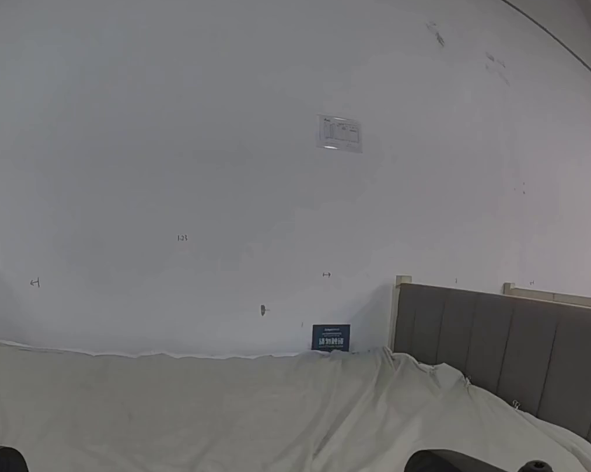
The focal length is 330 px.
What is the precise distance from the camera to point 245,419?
65.6 cm

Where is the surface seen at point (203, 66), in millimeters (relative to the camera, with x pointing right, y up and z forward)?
(-372, 785, 1361)

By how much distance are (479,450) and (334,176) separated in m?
1.190

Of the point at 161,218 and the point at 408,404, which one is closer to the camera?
the point at 408,404

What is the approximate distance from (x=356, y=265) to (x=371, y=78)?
3.115ft

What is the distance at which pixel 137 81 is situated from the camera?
4.172 feet

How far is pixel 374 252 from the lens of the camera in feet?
4.942

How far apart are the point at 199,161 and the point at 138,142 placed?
276mm

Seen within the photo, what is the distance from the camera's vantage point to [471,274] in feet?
5.515

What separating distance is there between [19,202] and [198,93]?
3.021 ft

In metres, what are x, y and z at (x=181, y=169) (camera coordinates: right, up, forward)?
(-0.457, 0.285, 1.295)

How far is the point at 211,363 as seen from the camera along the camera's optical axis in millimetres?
1044

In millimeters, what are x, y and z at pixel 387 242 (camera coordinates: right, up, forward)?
(432, -20, 1531)

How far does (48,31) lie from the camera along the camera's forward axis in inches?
45.63

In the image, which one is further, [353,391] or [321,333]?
[321,333]

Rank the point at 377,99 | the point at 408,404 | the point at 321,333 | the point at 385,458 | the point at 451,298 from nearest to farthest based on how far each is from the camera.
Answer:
the point at 385,458 → the point at 408,404 → the point at 451,298 → the point at 321,333 → the point at 377,99

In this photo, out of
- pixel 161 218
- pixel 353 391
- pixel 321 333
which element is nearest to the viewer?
pixel 353 391

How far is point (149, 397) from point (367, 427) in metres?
0.537

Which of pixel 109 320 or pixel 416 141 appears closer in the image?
pixel 109 320

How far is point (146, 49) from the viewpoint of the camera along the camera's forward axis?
1.293 meters

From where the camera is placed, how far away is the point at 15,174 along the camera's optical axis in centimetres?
108.4

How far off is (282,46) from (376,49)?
0.529 m

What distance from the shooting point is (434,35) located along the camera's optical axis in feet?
5.835
